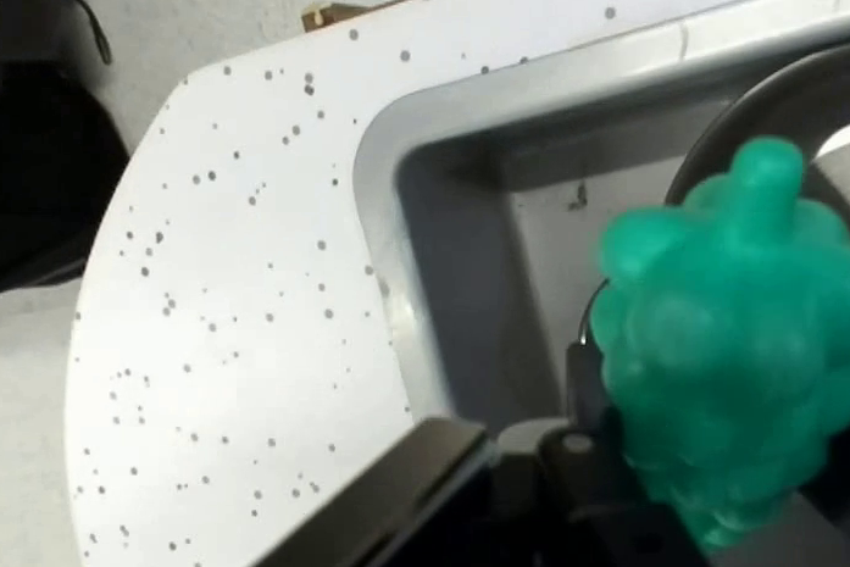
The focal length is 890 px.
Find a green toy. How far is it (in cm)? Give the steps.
Location: (746, 310)
Edge pixels: (641, 210), (825, 459)
Apparent size = √((825 - 641)² + (459 - 210)²) = 310 px
Physical size ≈ 4.8 cm
Depth = focal length × physical size / apparent size = 890 × 4.8 / 310 = 13.8 cm
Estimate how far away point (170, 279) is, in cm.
29.8
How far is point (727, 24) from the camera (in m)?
0.223
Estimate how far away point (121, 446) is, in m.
0.321
